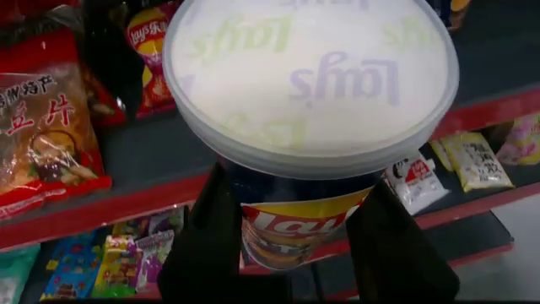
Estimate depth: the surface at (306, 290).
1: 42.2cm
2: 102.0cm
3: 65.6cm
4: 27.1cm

2

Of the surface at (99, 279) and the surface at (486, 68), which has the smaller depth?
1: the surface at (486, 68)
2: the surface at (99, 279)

1

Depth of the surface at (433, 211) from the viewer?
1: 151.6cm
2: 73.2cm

2

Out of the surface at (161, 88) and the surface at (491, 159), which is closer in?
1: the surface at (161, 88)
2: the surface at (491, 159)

1

